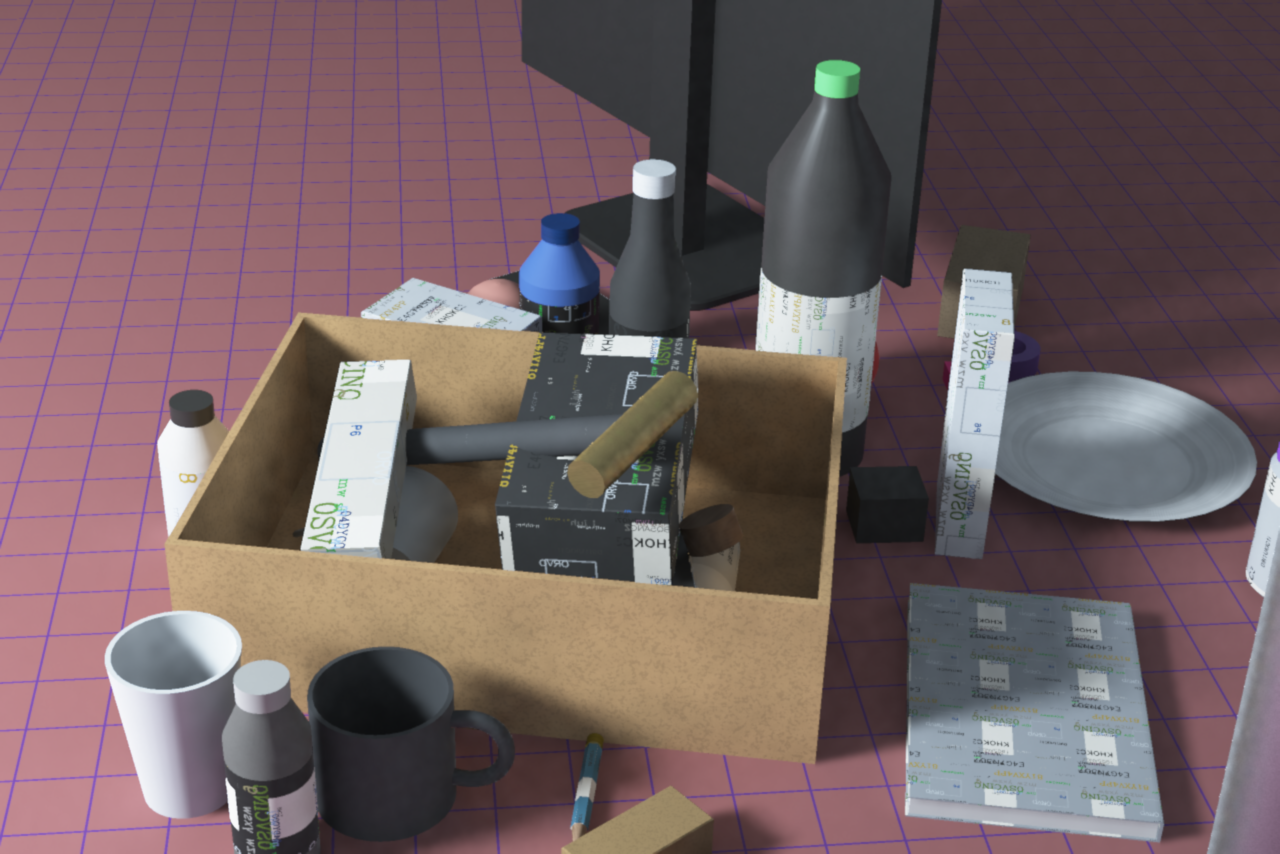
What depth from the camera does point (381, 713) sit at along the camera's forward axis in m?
1.202

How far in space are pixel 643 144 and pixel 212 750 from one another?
40.92 inches

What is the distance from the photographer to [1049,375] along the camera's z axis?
1.597 metres

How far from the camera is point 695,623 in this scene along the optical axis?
1173 millimetres

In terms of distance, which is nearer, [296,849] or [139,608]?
[296,849]

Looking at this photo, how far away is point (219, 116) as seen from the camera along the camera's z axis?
6.760 ft

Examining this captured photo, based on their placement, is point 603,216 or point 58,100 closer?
point 603,216

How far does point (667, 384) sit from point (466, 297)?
1.185 feet

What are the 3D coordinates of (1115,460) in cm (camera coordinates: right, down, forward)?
(36.5, 2.6, 152.0)

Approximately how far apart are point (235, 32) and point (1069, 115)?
3.100 feet

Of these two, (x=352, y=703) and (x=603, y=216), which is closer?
(x=352, y=703)

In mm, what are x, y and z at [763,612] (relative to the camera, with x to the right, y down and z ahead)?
(73, 109, 1162)

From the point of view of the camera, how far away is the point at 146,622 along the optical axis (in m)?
1.154

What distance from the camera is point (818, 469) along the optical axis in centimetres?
145.3

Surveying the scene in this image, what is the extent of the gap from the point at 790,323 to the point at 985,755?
37.0cm

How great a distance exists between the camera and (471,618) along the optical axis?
1191mm

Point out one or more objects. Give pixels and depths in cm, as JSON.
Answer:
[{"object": "book", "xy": [1028, 714], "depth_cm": 123.9}, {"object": "monitor", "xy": [738, 109], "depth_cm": 169.8}]

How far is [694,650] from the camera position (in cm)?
118.3
